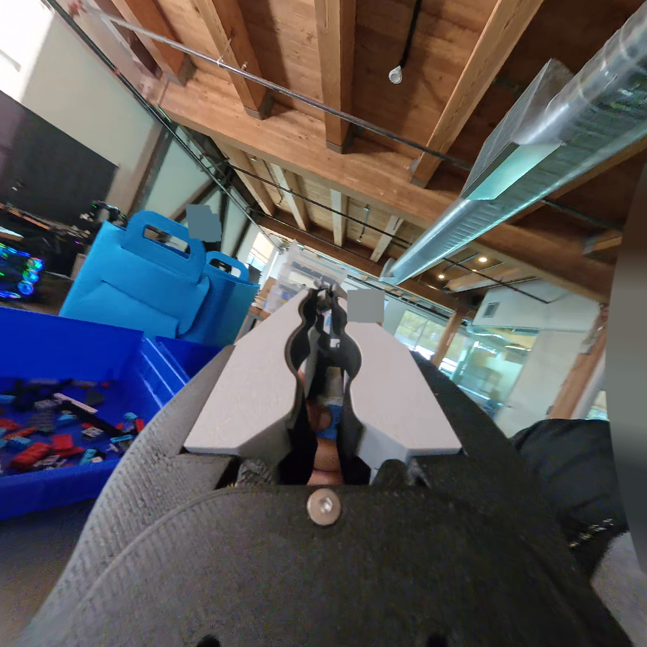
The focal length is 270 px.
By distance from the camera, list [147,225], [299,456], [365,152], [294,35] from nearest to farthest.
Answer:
1. [299,456]
2. [147,225]
3. [294,35]
4. [365,152]

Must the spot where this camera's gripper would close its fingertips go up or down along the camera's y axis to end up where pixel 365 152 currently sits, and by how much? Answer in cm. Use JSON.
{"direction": "up", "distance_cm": 232.3}

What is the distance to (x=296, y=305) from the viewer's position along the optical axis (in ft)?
0.390

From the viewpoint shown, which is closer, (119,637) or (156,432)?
(119,637)

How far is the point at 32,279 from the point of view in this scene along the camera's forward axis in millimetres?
2587

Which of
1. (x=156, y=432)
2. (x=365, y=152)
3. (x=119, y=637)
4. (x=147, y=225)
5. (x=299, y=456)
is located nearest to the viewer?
(x=119, y=637)

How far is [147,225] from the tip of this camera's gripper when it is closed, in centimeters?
58.3

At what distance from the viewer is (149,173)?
4433 millimetres

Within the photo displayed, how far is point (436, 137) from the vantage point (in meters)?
2.721

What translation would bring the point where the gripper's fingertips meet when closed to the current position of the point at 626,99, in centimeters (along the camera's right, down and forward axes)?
(130.9, -95.0, 102.0)

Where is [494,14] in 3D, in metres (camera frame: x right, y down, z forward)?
(1.033, -1.860, 1.636)

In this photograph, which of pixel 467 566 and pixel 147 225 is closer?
pixel 467 566

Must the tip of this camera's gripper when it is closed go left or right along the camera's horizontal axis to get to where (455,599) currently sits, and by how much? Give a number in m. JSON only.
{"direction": "right", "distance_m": 0.019}

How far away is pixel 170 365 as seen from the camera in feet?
1.414

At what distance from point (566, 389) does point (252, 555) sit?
5136mm

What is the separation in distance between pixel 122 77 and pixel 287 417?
516.3 cm

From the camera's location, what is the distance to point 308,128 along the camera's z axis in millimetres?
3742

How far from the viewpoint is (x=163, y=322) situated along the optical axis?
1.910 feet

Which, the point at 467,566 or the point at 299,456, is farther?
the point at 299,456

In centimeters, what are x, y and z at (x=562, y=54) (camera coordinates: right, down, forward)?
(169.0, -190.2, 191.9)

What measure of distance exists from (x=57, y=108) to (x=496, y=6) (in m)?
4.437

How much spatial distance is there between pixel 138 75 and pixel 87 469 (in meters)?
5.589

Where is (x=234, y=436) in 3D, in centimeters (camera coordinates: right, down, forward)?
(-2.2, 2.8, 6.7)

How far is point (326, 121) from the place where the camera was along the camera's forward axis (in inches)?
126.94

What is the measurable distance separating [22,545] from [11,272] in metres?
3.501

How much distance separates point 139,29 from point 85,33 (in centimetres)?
77.4

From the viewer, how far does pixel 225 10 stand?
2535 millimetres
